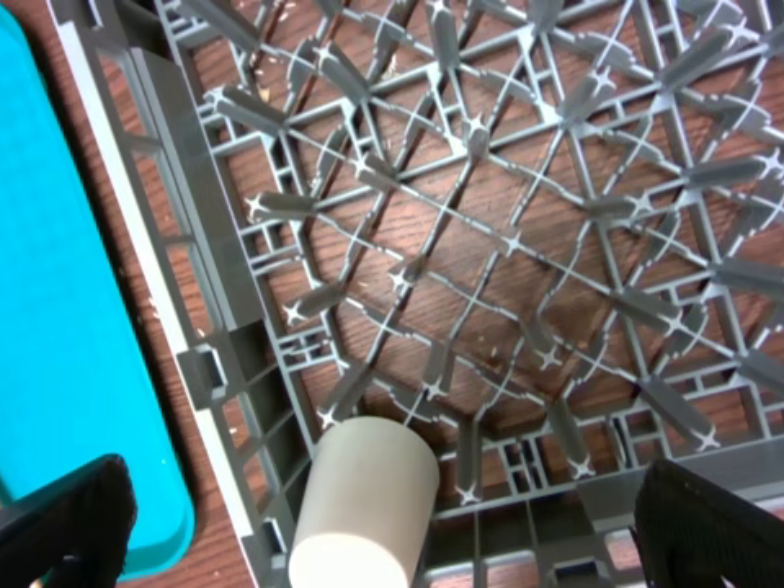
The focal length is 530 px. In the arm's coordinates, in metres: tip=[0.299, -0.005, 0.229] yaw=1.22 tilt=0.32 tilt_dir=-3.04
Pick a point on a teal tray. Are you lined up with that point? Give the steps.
Teal tray: at (33, 350)
Where the gripper would land: (440, 297)
Error right in the image ~ -0.289 m
Error up in the image ~ -0.047 m
Image right, in the arm's axes = (cos(yaw), sin(yaw)) = (cos(1.22), sin(1.22)) = (0.344, 0.939)
Image up, in the arm's axes = (-sin(yaw), cos(yaw)) = (-0.939, 0.344)
Move = error right * image right + error up * image up = -0.289 * (0.344, 0.939) + (-0.047) * (-0.939, 0.344) = (-0.055, -0.288) m
Goal = tip + move = (0.299, -0.005) + (-0.055, -0.288) = (0.244, -0.293) m
Distance to move = sqrt((-0.055)**2 + (-0.288)**2) = 0.293 m
Lined up (within 0.02 m)? 0.293 >= 0.02, so no
